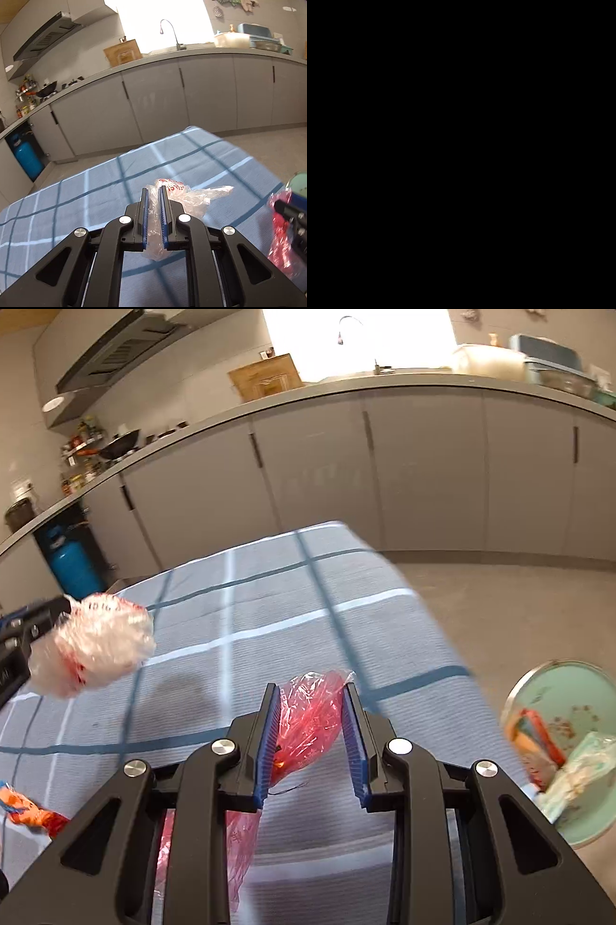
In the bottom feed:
the crinkly red cellophane wrapper located at (x=307, y=727)/the blue checked woven tablecloth located at (x=307, y=612) farther from lens: The blue checked woven tablecloth.
measured depth of the spot at pixel (x=501, y=610): 87 centimeters.
distance from camera to the spot at pixel (x=311, y=489): 107 centimeters.
farther item, the spot at pixel (x=384, y=397) vs the spot at pixel (x=121, y=420): The spot at pixel (x=121, y=420).
the spot at pixel (x=95, y=682) distance to camera: 14 centimeters.
the spot at pixel (x=490, y=506) depth value: 90 centimeters.
